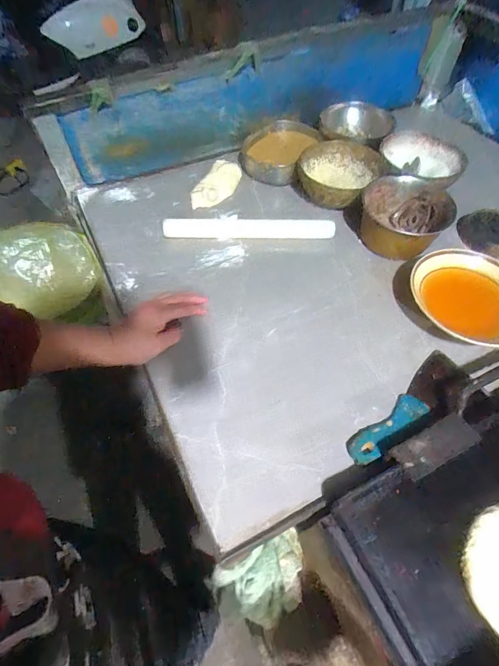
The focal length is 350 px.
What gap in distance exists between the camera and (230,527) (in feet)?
1.436

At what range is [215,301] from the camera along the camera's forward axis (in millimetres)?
535

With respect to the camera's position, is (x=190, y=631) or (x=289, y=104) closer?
(x=190, y=631)

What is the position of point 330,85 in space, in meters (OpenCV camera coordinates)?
(0.177, -0.539, 0.762)

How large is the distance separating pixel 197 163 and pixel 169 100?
0.119 meters

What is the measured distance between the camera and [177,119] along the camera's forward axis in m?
0.682

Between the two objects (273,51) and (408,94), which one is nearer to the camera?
(273,51)

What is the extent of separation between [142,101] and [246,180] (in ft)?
0.740

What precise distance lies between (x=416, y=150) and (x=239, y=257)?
0.417m

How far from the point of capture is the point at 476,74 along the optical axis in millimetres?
777

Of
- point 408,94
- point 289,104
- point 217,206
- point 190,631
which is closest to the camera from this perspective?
point 190,631

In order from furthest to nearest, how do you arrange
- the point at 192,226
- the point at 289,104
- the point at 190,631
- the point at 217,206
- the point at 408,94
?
the point at 408,94, the point at 289,104, the point at 217,206, the point at 192,226, the point at 190,631

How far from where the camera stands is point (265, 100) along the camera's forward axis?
2.377 feet

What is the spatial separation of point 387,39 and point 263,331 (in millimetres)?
707

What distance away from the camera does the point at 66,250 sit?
2.965 feet

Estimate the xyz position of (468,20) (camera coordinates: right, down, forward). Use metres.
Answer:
(0.466, -0.663, 0.745)

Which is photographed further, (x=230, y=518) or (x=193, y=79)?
(x=193, y=79)

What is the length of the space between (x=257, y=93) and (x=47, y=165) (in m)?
0.427

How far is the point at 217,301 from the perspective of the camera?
53.5 centimetres

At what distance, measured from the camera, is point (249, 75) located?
66.4cm

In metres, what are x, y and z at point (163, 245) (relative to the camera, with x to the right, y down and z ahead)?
(-0.146, -0.148, 0.592)

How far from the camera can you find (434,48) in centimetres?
78.2

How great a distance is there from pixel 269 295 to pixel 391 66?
65.2 cm
